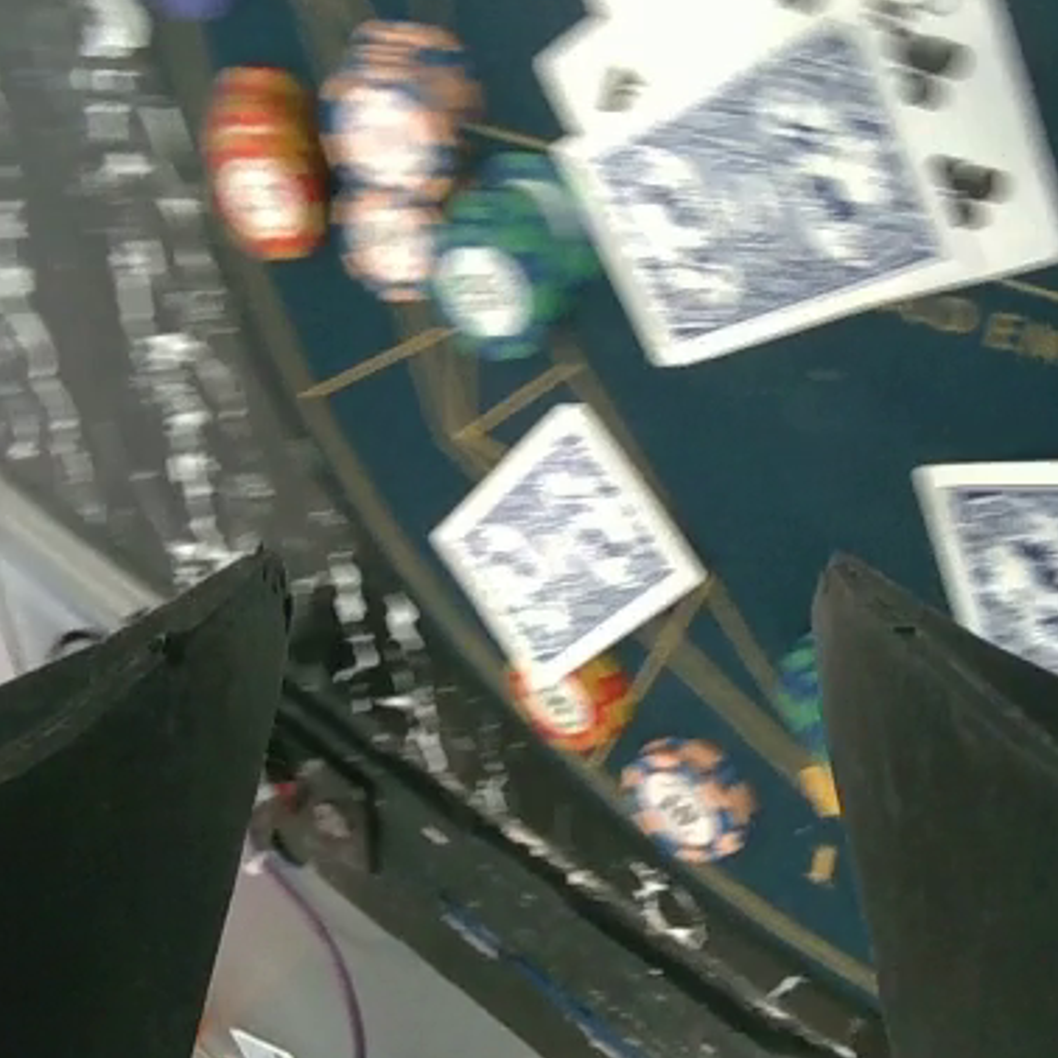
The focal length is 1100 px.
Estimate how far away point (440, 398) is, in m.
0.36
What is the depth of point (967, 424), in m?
0.24
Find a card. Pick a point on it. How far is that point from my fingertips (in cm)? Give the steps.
Where the fingertips would meet: at (544, 582), depth ~ 14.9 cm
Card: at (563, 552), depth ~ 34.2 cm
Forward = object depth - fingertip depth = 34.2 - 14.9 = 19.3 cm
Right of the fingertips ~ 0.4 cm
Down from the fingertips ~ 1.6 cm
Total distance = sqrt(forward**2 + right**2 + down**2) = sqrt(19.3**2 + 0.4**2 + 1.6**2) = 19.4 cm
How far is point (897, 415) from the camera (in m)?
0.25
